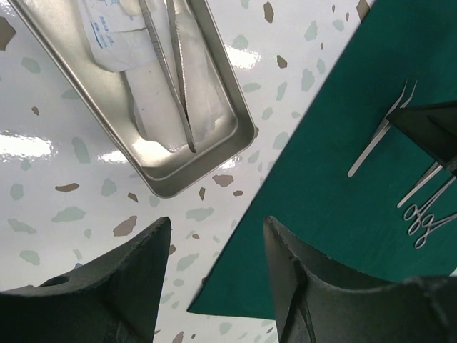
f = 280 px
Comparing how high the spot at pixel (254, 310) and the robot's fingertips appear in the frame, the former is lower.
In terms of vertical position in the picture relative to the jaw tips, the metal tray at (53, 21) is further up.
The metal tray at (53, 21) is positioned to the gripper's left.
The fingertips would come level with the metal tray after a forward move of 84mm.
